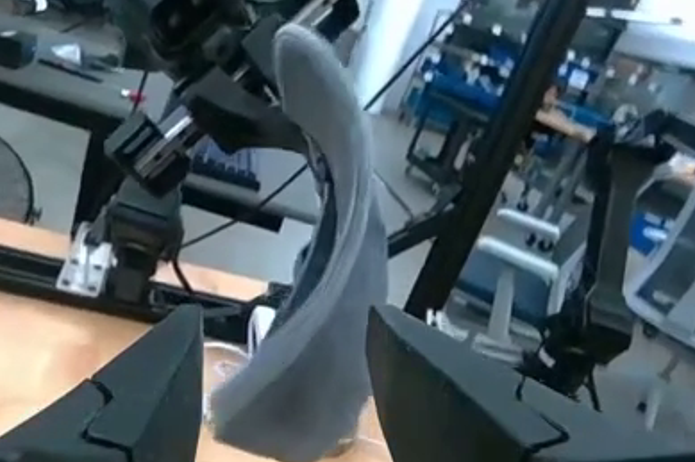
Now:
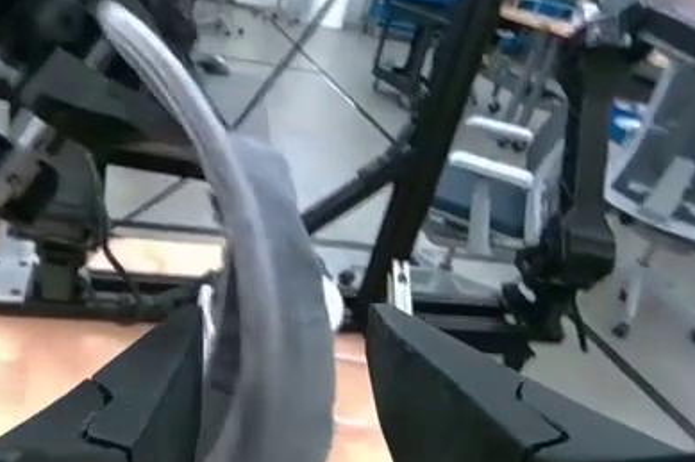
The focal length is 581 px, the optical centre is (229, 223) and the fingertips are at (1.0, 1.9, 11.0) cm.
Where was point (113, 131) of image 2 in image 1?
[239, 133]
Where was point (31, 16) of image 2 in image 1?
[199, 42]
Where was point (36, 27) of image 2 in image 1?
[201, 50]
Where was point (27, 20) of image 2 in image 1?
[196, 44]
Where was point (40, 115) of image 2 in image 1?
[192, 111]
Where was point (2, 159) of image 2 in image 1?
[153, 143]
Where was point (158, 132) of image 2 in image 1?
[276, 135]
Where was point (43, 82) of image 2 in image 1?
[200, 87]
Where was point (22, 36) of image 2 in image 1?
[188, 55]
